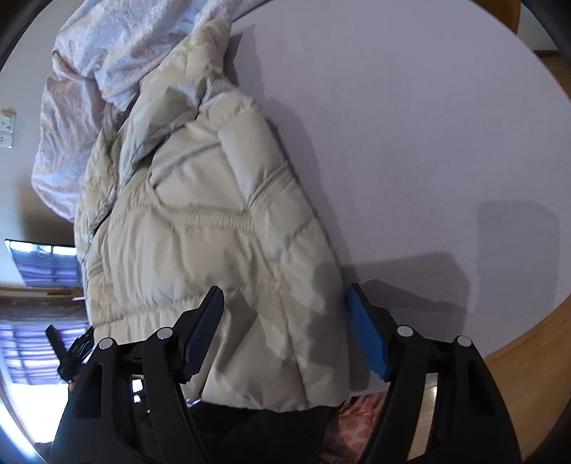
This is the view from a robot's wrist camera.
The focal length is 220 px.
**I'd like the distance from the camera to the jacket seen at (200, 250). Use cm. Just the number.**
14.9

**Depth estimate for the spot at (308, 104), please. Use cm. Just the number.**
16.2

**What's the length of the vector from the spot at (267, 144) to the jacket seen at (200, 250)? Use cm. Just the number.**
8.9

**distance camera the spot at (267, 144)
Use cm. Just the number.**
14.5

